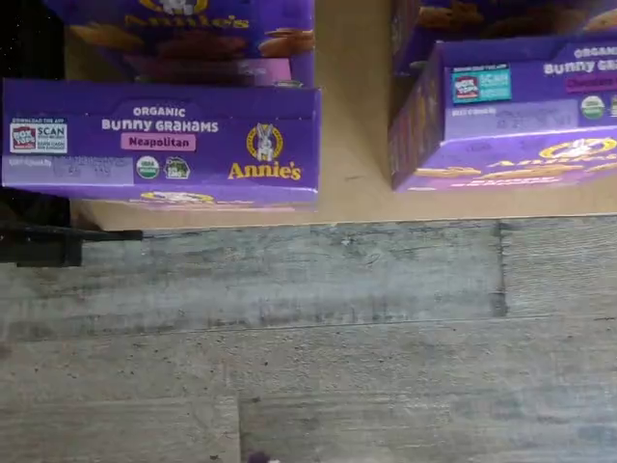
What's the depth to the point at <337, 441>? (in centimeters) 51.3 cm
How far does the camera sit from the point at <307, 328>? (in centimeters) 51.8 cm
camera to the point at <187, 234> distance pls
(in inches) 20.7 in
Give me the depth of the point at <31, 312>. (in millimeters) 524 mm
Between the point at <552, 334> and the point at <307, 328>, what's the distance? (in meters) 0.216 m
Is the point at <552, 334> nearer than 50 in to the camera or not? yep
